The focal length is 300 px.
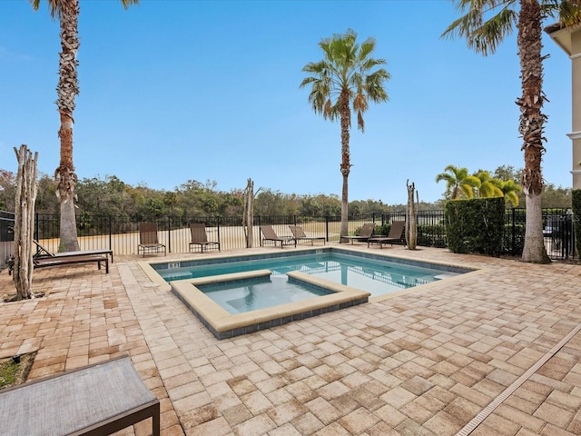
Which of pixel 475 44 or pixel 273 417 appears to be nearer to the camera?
pixel 273 417

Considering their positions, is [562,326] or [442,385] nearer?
[442,385]

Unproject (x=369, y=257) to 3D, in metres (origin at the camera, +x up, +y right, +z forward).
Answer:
(-1.33, 2.65, 10.04)

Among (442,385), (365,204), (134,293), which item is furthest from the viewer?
(365,204)

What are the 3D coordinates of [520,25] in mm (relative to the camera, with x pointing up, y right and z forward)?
(5056, 6060, 7828)

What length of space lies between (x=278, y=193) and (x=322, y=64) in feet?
60.7

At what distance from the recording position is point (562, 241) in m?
8.41

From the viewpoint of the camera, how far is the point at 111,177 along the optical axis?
25.8 metres

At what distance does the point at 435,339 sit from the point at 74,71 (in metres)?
11.0

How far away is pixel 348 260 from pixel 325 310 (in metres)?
6.50

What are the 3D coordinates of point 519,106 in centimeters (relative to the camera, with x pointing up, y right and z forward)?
(306, 631, 818)

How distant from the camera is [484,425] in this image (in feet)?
6.13

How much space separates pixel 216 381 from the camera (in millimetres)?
2414

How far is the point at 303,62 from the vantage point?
1393cm

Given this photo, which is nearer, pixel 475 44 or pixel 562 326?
pixel 562 326

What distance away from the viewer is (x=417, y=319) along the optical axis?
3.79 meters

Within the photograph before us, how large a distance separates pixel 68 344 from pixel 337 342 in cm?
280

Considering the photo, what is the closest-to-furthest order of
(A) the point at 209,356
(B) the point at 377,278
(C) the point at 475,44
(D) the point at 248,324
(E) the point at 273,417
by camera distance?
(E) the point at 273,417 → (A) the point at 209,356 → (D) the point at 248,324 → (B) the point at 377,278 → (C) the point at 475,44

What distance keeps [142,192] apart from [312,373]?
2989cm

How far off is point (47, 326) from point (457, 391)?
4.43 meters

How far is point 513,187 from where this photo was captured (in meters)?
18.8

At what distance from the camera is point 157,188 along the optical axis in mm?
30375

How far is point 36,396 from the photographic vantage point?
1616mm
